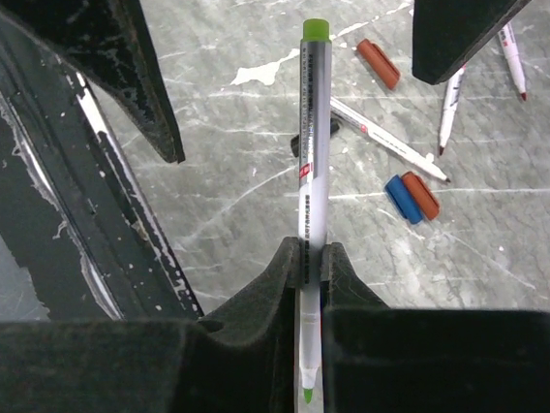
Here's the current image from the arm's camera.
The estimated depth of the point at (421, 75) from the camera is 13.3 centimetres.
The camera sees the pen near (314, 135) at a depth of 14.1 centimetres.
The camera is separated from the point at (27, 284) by 37.4 centimetres.
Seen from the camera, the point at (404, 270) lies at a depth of 34.0 centimetres.
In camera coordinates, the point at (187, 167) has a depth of 34.8 centimetres.
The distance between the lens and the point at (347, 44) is 32.0 centimetres.
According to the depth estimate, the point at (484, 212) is 32.5 centimetres from the camera.
